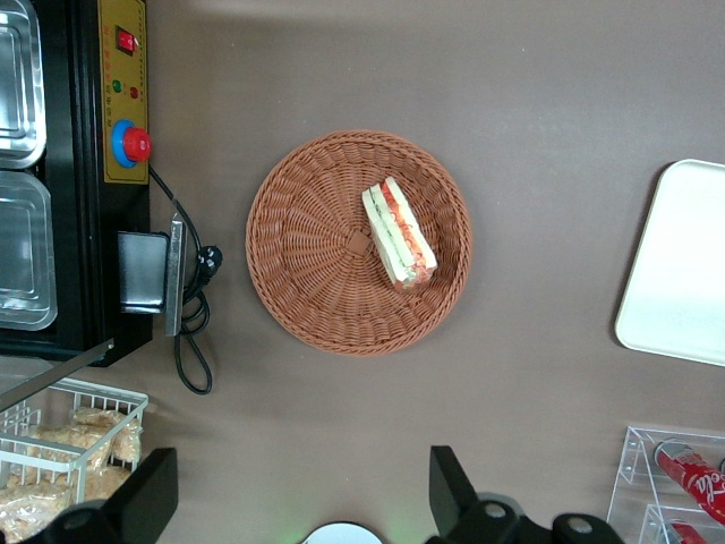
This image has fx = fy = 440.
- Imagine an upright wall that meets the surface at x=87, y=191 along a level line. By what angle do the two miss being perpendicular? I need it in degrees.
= 56
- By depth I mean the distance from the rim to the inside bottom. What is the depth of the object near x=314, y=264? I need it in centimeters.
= 4.2
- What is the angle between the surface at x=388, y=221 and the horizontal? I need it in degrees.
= 42
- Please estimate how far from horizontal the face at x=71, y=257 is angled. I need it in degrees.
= 4
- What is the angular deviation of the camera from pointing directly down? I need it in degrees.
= 10
